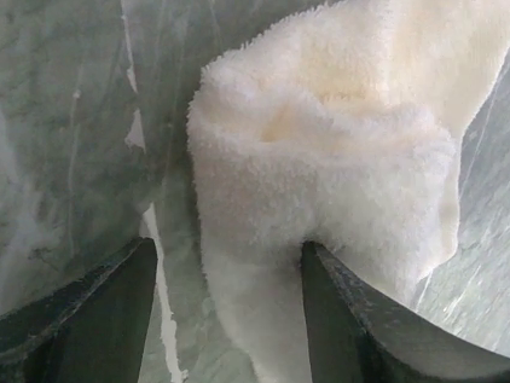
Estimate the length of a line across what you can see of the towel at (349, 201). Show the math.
Actual size ≈ 8.0 cm
Opposite edges: (192, 159), (457, 231)
Size in pixels = sqrt((457 - 192)^2 + (231 - 159)^2) = 275 px
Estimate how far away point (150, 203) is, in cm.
14.9
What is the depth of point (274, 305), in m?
0.15
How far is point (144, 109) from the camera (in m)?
0.14
